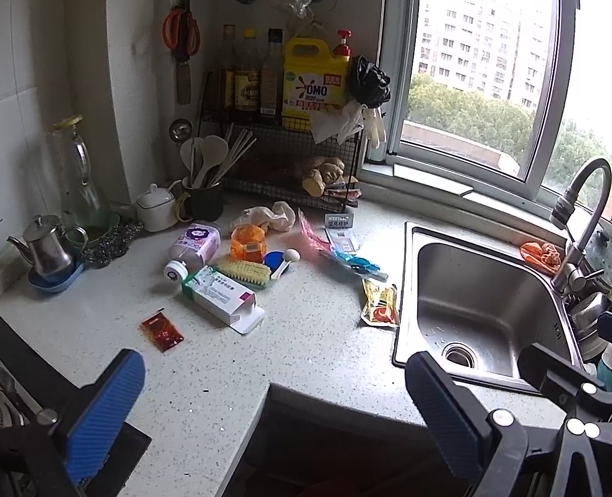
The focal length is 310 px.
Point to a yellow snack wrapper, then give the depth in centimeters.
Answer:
[379, 308], 46.6 centimeters

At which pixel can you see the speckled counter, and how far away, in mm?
[293, 326], 429 mm

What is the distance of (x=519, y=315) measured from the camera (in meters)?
0.645

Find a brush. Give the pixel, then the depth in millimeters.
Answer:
[243, 271], 478 millimeters

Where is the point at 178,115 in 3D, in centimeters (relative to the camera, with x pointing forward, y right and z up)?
(59.3, -27.4, 29.8)

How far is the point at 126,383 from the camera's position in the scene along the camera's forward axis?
88mm

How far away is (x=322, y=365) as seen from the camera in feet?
1.254

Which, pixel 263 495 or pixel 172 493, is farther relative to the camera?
pixel 263 495

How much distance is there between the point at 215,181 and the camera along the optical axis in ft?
1.910

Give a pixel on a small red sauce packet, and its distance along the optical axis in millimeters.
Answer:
(162, 331), 386 millimeters

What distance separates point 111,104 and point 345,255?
51.2cm

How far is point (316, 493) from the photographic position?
2.047 ft

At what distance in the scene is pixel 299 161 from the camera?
27.88 inches

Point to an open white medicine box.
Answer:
[224,298]

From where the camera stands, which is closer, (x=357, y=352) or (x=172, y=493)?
(x=172, y=493)

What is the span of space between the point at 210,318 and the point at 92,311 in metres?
0.201

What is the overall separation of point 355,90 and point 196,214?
411mm

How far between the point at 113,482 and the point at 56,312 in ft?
1.006

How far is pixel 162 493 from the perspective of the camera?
21.6 cm

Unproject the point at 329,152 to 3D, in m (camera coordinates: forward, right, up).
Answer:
(0.705, 0.058, 0.227)

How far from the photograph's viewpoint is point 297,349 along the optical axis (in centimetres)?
39.8

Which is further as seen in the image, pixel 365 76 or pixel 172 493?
pixel 365 76
